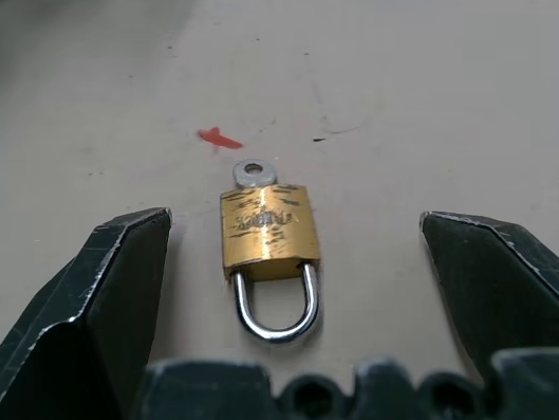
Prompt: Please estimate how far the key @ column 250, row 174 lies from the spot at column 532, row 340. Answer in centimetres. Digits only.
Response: 8.3

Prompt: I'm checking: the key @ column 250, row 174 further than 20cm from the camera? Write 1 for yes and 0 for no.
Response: 0

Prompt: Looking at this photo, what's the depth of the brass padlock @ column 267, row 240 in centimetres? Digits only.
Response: 10.3

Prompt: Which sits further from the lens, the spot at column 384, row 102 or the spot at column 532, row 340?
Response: spot at column 384, row 102

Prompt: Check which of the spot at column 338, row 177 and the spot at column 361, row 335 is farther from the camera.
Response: spot at column 338, row 177

